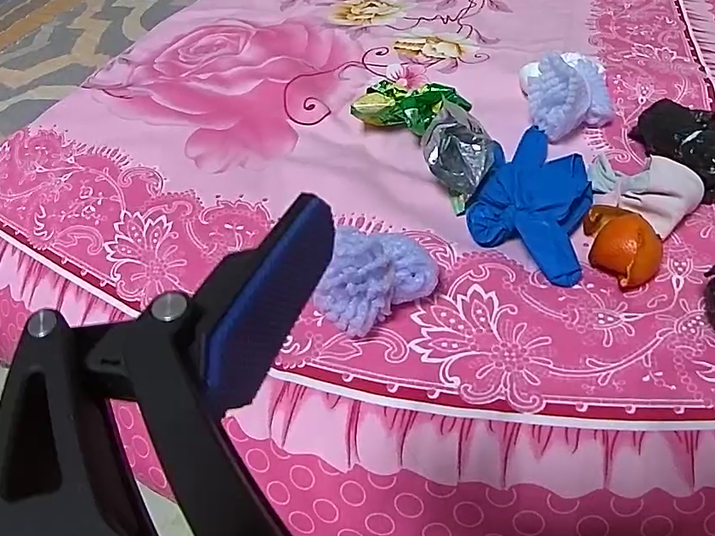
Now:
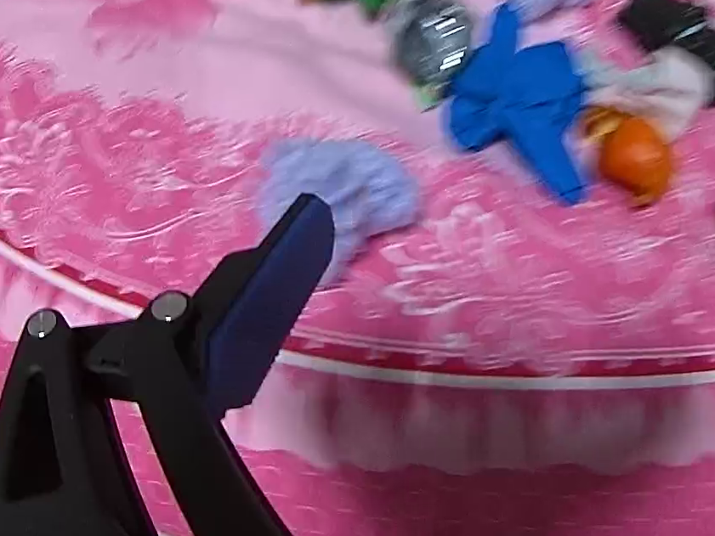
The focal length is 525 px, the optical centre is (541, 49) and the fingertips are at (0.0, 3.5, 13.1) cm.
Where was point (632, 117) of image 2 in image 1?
[626, 215]
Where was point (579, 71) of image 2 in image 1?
[591, 179]
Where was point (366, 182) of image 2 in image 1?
[394, 260]
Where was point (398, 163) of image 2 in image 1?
[427, 252]
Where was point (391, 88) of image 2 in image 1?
[433, 198]
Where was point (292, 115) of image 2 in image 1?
[352, 218]
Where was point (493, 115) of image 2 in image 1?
[507, 217]
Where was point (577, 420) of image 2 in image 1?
[544, 449]
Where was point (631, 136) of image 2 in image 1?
[618, 230]
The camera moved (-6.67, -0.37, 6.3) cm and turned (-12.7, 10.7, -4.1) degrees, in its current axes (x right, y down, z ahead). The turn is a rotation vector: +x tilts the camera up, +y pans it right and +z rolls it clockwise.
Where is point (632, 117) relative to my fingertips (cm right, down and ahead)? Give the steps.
In image 1: (626, 215)
Lens distortion: small
Without the rotation = (626, 215) rotated by (12.7, -10.7, 4.1) degrees = (518, 94)
Disparity in x = 518 - 632 = -114 px
Pixels from centre = 518 - 541 = -23 px
Depth = (focal length * move right - pixels from centre * move ahead) / disparity = (525 * (-6.67) - (-23) * 6.3) / (-114) = (-3501.75 - (-144.9)) / (-114) = -3356.85 / (-114) = 29.4 cm
Right of the camera = (x - centre x) * depth / focal length = (632 - 541) * 29.4 / 525 = 5.1 cm
Down from the camera = (y - centre y) * depth / focal length = (117 - 49) * 29.4 / 525 = 3.8 cm
Offset = (right, down, depth) - fingertips = (5.1, 3.8, 29.4) - (0.0, 3.5, 13.1) = (5.1, 0.3, 16.3) cm
Between the fingers? no
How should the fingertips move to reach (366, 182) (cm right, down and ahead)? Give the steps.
In image 1: (394, 260)
Lens distortion: too large to triangulate
Estimated depth: about 20.4 cm
Right of the camera: about -7.3 cm
Down from the camera: about 5.5 cm
Offset = (right, down, depth) - fingertips = (-7.3, 5.5, 20.4) - (0.0, 3.5, 13.1) = (-7.3, 2.0, 7.3) cm
Between the fingers? no
